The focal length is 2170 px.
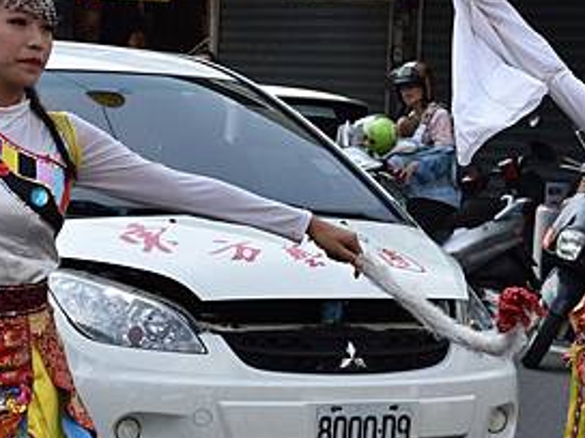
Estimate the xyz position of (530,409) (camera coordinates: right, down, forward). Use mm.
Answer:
(1157, 926, 10540)

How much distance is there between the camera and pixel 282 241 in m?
6.91

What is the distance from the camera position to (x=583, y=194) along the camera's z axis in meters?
12.7

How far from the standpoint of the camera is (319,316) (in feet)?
22.2

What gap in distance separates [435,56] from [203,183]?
15585 millimetres

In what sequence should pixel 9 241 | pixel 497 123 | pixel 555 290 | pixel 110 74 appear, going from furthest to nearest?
pixel 555 290 > pixel 110 74 > pixel 497 123 > pixel 9 241

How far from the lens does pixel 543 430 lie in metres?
9.82

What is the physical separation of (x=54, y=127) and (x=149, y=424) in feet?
6.37

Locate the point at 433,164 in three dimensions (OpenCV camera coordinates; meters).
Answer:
(0.94, -0.36, 14.40)

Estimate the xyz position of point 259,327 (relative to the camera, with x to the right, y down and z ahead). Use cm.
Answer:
(-10, 33, 666)

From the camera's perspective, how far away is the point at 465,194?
14.6m

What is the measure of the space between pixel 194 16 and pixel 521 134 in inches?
290

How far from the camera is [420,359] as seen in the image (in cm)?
688

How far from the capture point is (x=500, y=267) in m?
13.4

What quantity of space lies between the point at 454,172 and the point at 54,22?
10.1 meters

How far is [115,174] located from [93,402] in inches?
69.4

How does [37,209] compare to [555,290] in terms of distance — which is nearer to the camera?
[37,209]

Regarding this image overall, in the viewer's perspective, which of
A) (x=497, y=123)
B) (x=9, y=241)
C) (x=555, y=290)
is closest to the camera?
(x=9, y=241)

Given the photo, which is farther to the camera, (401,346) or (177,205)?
(401,346)

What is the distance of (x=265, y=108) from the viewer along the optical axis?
801 centimetres

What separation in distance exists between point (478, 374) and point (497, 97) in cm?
116

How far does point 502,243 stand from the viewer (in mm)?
13345
